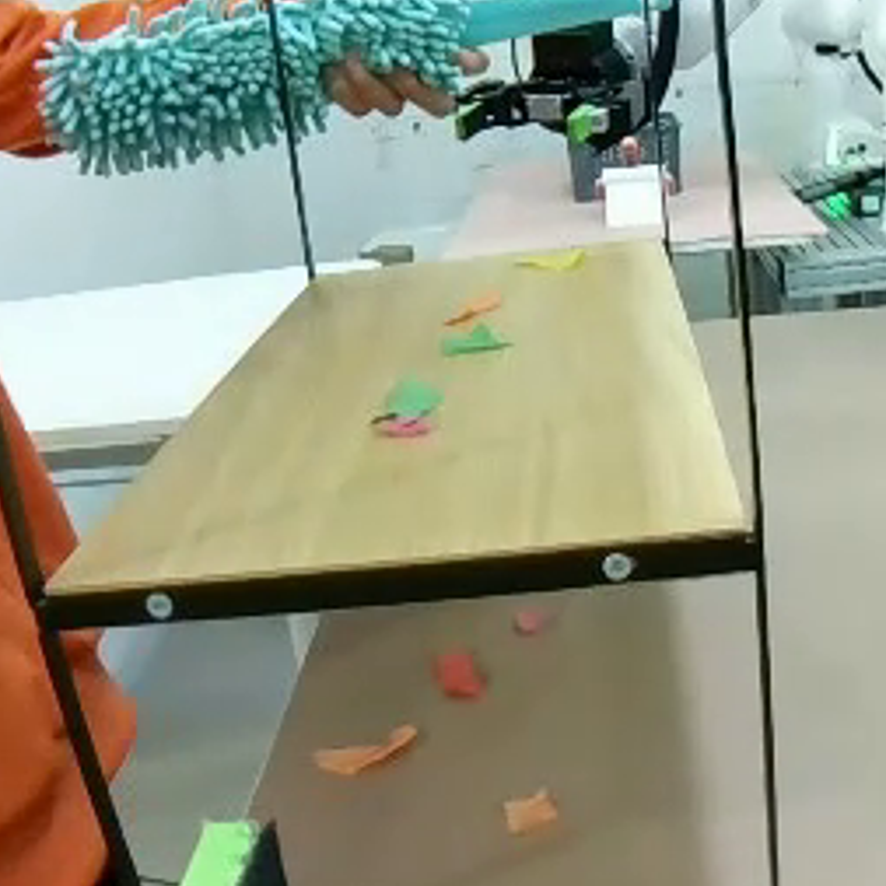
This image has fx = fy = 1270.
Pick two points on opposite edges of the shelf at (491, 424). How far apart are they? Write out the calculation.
True size ~ 19.6 cm
Edge pixels: (152, 456), (713, 404)
Size in pixels = sqrt((713 - 152)**2 + (456 - 404)**2) = 563 px
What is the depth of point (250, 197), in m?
3.652
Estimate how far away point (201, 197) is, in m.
3.509
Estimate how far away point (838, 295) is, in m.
2.087
